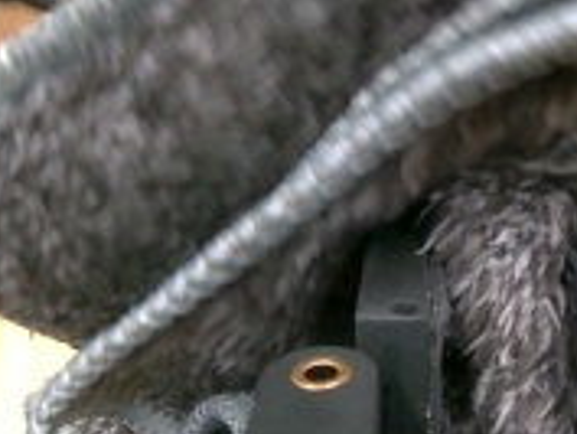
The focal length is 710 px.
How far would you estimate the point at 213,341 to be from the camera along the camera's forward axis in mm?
89

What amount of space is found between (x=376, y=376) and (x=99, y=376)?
0.04m

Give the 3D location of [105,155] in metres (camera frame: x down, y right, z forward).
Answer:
(-0.007, -0.020, 0.086)

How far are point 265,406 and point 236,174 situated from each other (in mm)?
33

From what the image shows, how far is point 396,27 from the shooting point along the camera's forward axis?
0.08 metres

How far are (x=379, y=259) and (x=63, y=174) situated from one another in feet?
0.12

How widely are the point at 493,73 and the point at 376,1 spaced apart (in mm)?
18

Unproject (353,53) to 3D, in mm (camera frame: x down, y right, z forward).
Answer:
(-18, 7, 79)

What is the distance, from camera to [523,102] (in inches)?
2.96

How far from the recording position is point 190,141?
0.293 ft

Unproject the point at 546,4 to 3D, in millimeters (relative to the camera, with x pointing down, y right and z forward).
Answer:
(-21, 25, 66)

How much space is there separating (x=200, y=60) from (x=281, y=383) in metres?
0.04

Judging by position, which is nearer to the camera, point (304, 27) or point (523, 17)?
point (523, 17)

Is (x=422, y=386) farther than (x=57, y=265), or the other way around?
(x=57, y=265)

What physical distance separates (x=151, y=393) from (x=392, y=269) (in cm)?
3.6

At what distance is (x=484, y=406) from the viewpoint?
0.245 feet

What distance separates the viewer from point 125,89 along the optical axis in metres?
0.08

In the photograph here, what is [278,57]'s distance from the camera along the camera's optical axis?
0.305 feet

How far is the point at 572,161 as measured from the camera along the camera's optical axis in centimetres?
7.9

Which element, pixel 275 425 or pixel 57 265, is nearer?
pixel 275 425

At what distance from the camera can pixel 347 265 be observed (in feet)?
0.28
